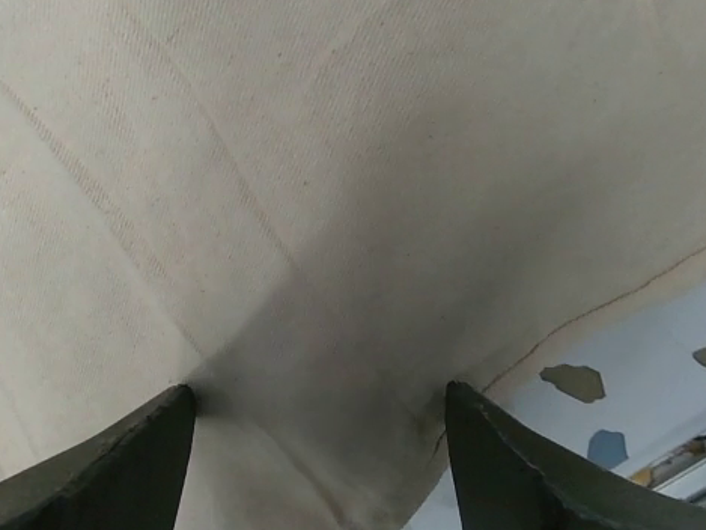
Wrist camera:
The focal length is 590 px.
Report the depth value at the spot at [178, 354]. (in inches) Tell me briefly.
Answer:
Roughly 6.1 inches from the viewpoint.
Checking: how far is the spot at [149, 419] from the spot at [188, 76] (inches)? Tell me briefly.
Answer:
The distance is about 3.0 inches.
Seen from the camera, which is farther off, the spot at [538, 401] or the spot at [673, 205]? Tell me briefly.
Answer:
It's the spot at [538, 401].
From this vantage point, how far off is the spot at [405, 9] (inches)? Tell me briefly.
Answer:
The spot at [405, 9] sits about 5.0 inches away.
Could you check if the spot at [188, 76] is closer to the camera than 7 inches? Write 1 for yes and 0 for no.
Answer:
1
Give me the depth of the spot at [149, 419]. (in inches) Tell me briefly.
Answer:
4.6 inches from the camera.
Where along the depth axis is the spot at [669, 57], counting from the camera (inches)? Tell me briefly.
Answer:
5.2 inches, roughly.
